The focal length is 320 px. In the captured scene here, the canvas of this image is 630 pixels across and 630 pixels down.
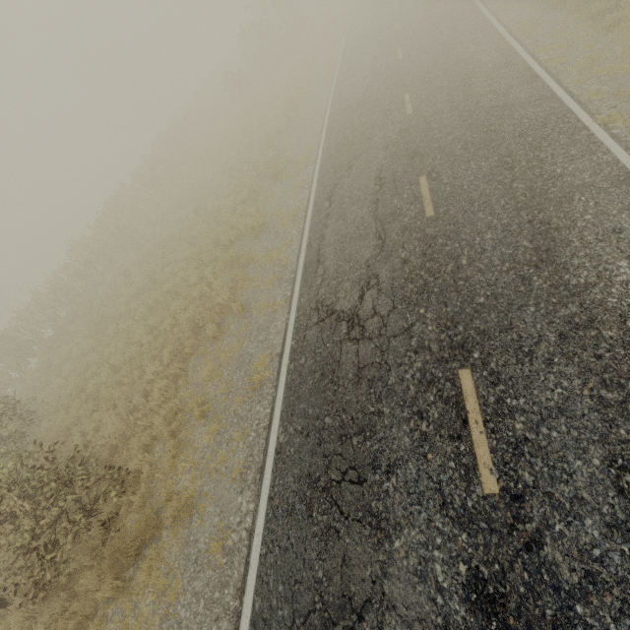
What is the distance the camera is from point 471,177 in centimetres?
769

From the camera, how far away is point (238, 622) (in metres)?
4.67

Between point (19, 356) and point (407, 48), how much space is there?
23.5m

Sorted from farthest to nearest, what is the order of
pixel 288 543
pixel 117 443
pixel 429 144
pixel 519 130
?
pixel 429 144, pixel 117 443, pixel 519 130, pixel 288 543

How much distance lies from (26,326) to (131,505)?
43.8 ft

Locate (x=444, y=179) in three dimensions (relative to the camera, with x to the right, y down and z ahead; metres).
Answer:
(3.33, -3.48, 8.09)

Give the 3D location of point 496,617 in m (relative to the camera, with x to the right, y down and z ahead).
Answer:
(1.98, 3.29, 3.43)

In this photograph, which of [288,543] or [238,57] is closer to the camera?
[288,543]

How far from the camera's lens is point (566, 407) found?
422 cm

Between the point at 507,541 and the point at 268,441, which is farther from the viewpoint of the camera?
the point at 268,441

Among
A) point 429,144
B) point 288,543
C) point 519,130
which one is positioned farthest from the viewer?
point 429,144

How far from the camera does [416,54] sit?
1390 cm

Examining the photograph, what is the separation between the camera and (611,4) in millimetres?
9289

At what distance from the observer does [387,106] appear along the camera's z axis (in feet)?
40.1

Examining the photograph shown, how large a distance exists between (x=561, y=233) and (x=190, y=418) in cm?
883

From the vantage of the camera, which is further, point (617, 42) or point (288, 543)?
point (617, 42)

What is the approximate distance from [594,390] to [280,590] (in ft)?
17.1

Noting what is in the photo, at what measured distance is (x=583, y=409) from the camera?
4125mm

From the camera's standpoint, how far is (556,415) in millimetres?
4211

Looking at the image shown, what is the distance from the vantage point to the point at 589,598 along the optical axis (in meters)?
3.21

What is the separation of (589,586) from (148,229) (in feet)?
65.1
